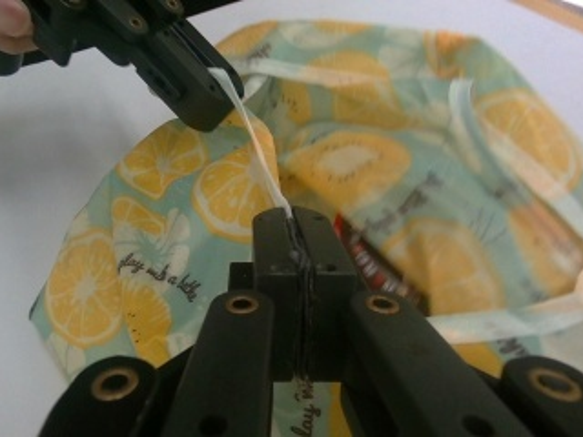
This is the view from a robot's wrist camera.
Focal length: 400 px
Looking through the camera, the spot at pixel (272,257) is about 3.3 in away.
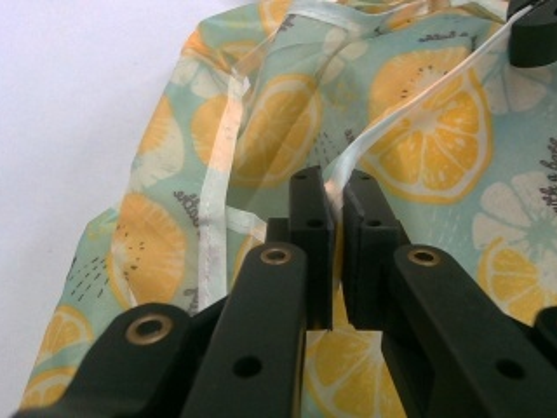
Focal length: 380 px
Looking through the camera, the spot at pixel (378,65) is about 5.0 in away.
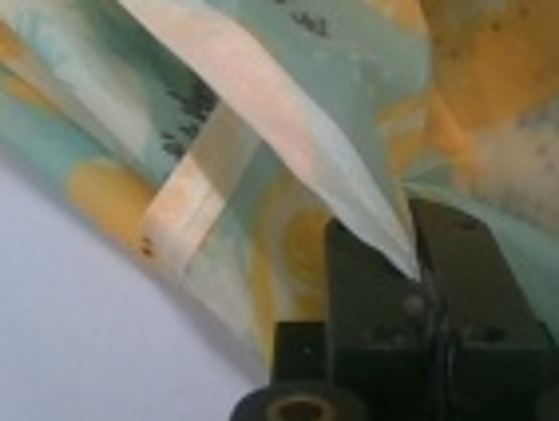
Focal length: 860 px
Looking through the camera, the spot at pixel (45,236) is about 5.8 in away.
